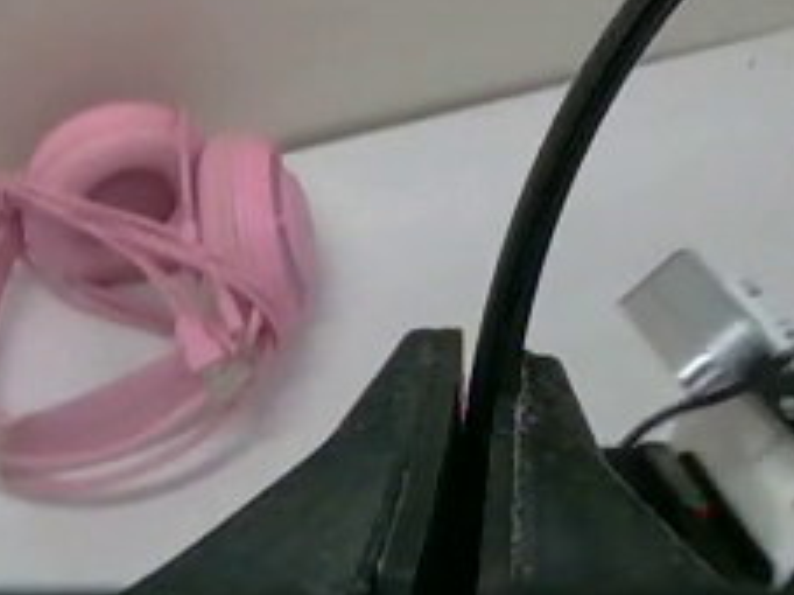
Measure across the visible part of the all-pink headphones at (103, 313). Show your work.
True size ≈ 19.2 cm
Edges: (5, 485), (204, 140)
Apparent size = √((204 − 5)² + (485 − 140)²) = 398 px
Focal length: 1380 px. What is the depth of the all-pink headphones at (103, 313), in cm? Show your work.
Depth = focal length × true size ÷ apparent size = 1380 × 19.2 ÷ 398 = 66.6 cm
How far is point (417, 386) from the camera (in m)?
0.129
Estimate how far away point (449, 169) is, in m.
0.857
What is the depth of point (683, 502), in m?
0.356
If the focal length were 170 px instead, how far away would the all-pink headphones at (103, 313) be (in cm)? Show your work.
Depth = focal length × true size ÷ apparent size = 170 × 19.2 ÷ 398 = 8.2 cm
